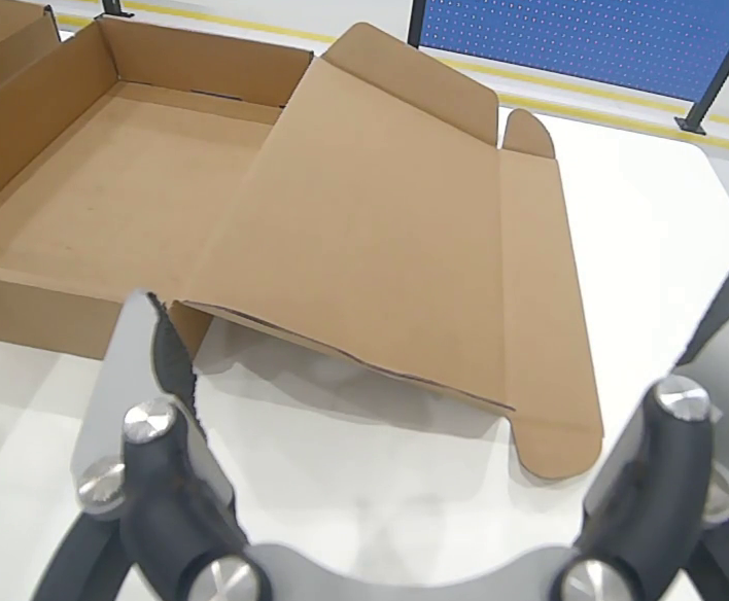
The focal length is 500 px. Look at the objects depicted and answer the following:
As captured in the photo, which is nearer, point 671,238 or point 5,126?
point 5,126

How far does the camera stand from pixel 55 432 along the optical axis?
289mm

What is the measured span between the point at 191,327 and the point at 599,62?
2.539m

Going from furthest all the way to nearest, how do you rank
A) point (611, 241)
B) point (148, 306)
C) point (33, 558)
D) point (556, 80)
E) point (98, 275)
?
1. point (556, 80)
2. point (611, 241)
3. point (98, 275)
4. point (33, 558)
5. point (148, 306)

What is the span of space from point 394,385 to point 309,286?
0.277 feet

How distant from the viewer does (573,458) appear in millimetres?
286

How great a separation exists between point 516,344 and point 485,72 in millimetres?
2351

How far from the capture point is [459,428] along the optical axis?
306 mm

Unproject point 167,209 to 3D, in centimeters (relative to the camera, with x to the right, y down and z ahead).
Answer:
(-15.6, -7.3, 40.4)

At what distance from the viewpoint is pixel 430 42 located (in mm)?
2279

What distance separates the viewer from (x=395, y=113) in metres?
0.455

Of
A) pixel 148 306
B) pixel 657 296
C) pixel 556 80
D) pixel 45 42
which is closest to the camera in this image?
pixel 148 306

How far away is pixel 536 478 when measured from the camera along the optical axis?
289 mm

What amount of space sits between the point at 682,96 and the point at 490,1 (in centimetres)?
107.9

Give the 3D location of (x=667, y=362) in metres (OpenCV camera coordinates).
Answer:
(0.227, 0.048, 0.348)

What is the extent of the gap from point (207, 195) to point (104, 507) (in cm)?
36.8

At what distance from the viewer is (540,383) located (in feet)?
1.053

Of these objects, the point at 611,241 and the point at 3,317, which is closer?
the point at 3,317

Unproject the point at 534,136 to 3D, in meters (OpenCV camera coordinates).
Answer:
(0.180, -0.173, 0.494)

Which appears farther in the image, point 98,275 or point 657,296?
point 657,296

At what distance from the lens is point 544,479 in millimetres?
275

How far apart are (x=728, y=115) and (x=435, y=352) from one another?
9.265 feet

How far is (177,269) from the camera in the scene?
36.6 centimetres
